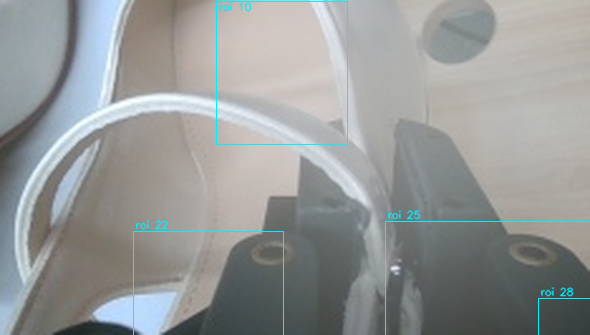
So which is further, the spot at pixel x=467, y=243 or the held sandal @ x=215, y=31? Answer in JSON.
{"estimate": "held sandal @ x=215, y=31"}
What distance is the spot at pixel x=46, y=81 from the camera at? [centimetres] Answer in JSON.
{"estimate_cm": 25.3}
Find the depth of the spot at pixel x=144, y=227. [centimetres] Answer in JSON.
{"estimate_cm": 15.7}
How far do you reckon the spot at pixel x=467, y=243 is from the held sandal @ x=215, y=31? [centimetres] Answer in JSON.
{"estimate_cm": 11.6}
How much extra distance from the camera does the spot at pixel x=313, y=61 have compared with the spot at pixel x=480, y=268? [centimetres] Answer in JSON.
{"estimate_cm": 8.4}
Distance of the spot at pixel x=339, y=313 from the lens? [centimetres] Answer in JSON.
{"estimate_cm": 8.3}
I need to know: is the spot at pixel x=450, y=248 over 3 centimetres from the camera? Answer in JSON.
{"estimate": true}
